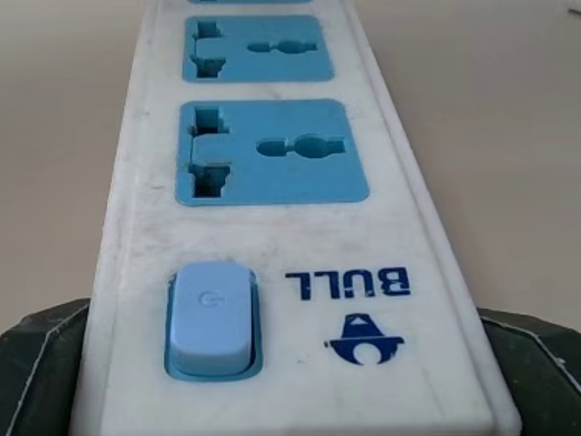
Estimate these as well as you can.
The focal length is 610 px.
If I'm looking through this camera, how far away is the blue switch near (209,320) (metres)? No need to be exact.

0.07

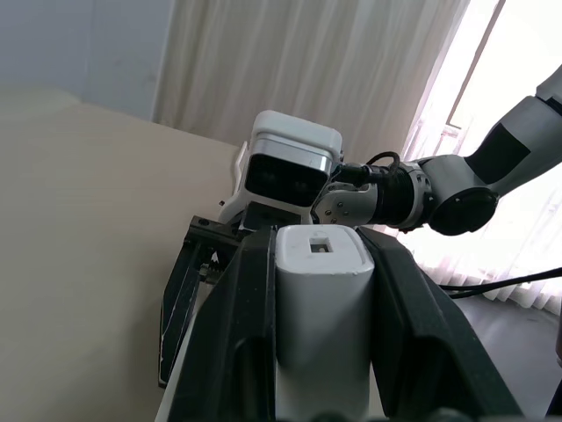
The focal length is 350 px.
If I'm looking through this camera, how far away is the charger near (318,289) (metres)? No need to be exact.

0.07

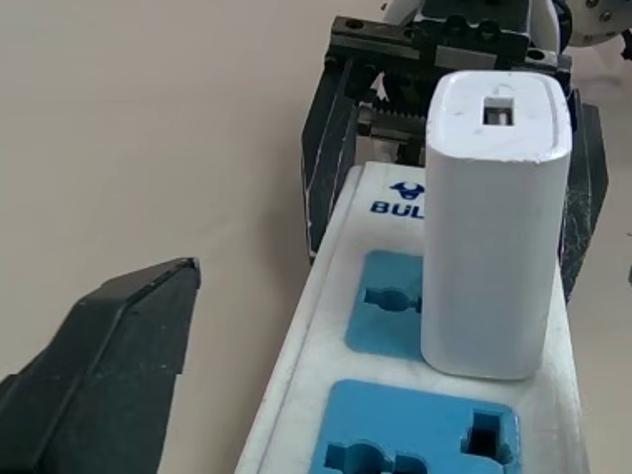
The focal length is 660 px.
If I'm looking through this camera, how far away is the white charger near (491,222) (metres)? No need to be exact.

0.10

